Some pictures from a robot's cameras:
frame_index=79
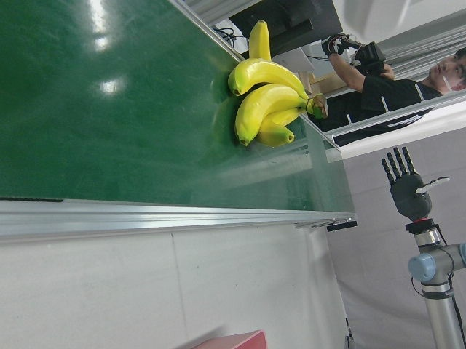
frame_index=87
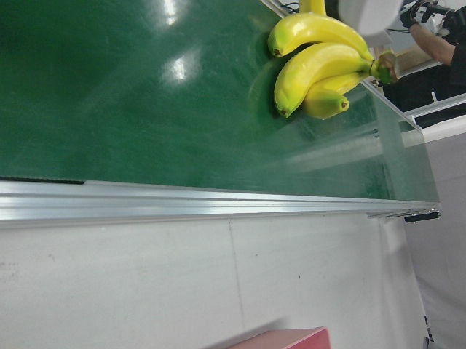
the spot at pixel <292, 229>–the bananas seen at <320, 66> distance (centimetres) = 33.4
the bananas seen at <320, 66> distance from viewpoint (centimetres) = 48.0
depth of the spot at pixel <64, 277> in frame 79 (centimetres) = 41.5
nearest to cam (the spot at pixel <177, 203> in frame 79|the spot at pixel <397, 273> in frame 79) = spot at pixel <177, 203> in frame 79
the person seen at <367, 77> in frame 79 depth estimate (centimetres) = 171.6
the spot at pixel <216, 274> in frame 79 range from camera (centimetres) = 71.9
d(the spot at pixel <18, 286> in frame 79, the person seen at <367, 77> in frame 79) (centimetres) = 174.8
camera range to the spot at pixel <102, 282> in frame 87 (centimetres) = 37.5
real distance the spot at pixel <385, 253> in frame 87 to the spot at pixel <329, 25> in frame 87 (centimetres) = 78.7
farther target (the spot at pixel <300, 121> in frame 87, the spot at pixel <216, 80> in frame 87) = spot at pixel <300, 121> in frame 87
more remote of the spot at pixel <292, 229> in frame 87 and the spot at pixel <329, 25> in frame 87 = spot at pixel <292, 229> in frame 87
